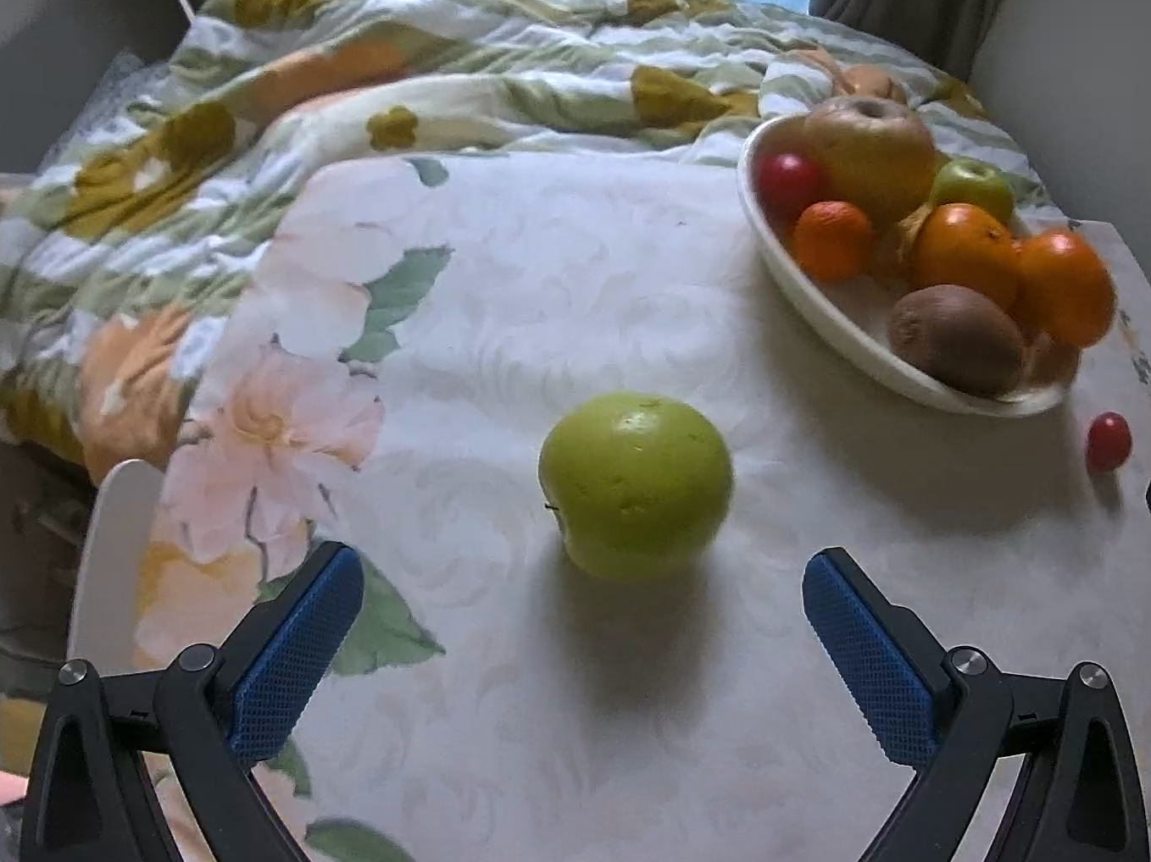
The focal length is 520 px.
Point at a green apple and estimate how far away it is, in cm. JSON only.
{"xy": [636, 483], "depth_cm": 12.4}
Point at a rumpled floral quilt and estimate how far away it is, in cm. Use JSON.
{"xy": [293, 100], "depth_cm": 58.4}
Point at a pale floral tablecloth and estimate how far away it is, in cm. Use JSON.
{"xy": [505, 728], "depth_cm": 13.4}
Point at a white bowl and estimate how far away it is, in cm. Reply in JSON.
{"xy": [768, 235], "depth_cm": 18.6}
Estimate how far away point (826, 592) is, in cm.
9.6
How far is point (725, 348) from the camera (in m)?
0.201
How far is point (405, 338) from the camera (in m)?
0.201
